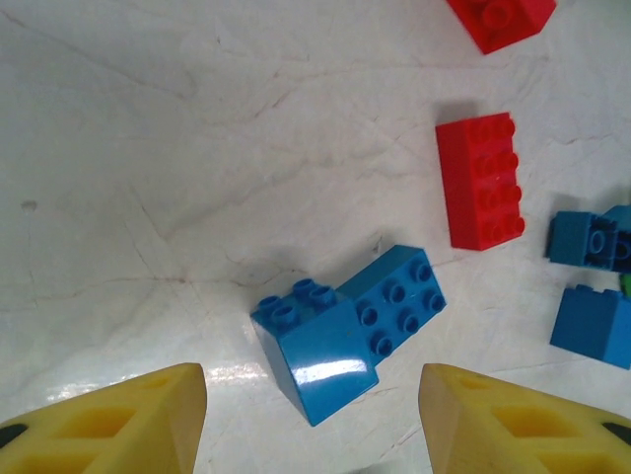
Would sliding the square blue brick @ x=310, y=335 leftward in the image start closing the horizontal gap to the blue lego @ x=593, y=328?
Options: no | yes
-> no
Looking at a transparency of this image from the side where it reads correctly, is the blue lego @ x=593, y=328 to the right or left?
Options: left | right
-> right
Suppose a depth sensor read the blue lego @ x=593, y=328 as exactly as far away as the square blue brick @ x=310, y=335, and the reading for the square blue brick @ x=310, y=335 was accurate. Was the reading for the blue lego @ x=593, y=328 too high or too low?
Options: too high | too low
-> too low
